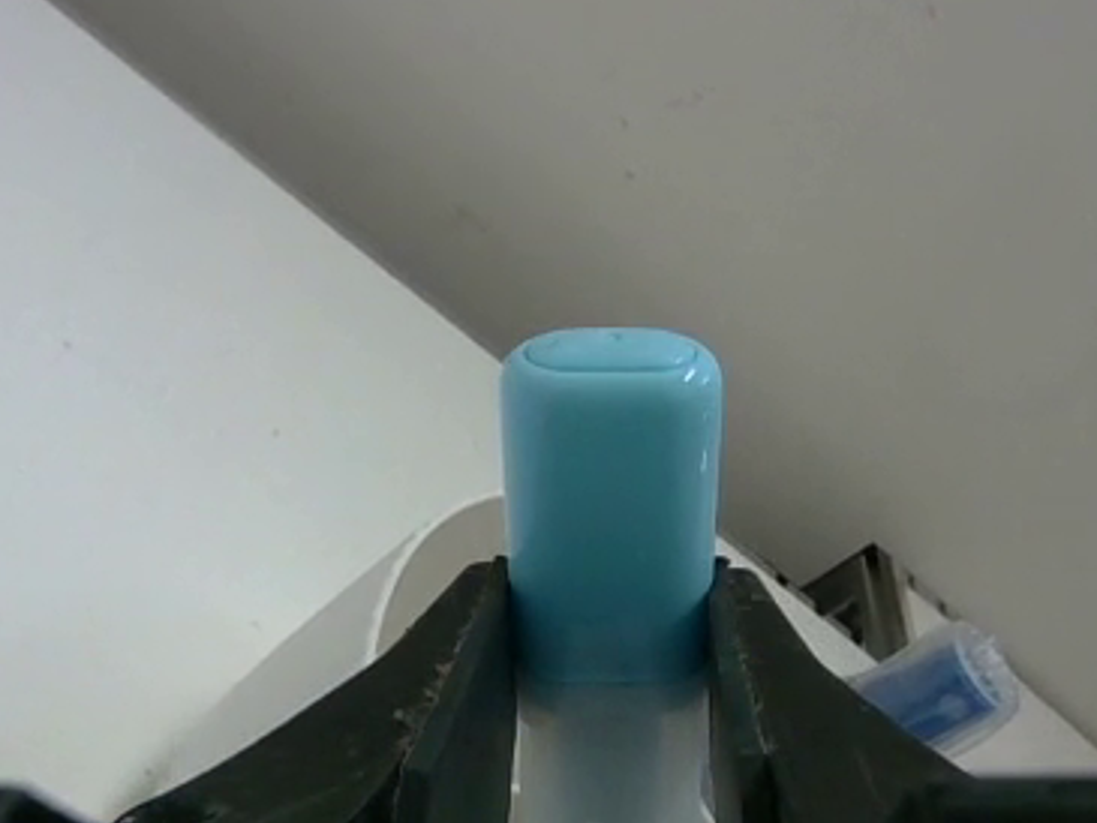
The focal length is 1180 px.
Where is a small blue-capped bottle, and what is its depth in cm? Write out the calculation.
Pixel: (945, 689)
Edge pixels: (910, 643), (972, 746)
Size in the image = √((972 - 910)² + (746 - 643)²) = 120 px
Actual size ≈ 2.0 cm
Depth = focal length × actual size / size in the image = 1180 × 2.0 / 120 = 19.7 cm
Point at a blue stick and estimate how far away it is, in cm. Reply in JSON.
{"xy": [608, 449], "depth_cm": 12.5}
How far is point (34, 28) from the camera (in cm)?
36.9
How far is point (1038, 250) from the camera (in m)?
0.521
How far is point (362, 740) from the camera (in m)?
0.090
